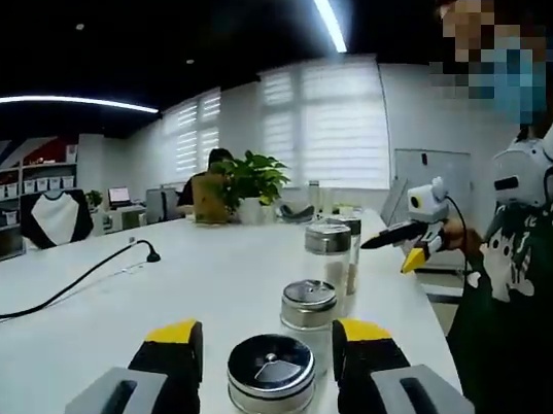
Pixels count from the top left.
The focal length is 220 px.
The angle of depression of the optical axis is 5 deg.
